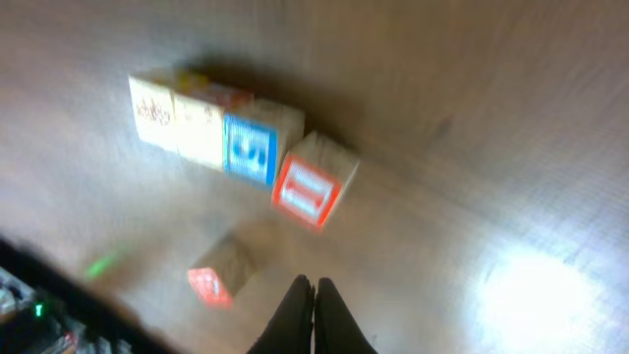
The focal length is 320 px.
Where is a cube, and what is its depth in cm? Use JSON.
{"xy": [319, 166], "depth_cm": 14.8}
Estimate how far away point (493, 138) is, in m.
0.137
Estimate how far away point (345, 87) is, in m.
0.153
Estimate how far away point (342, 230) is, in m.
0.193
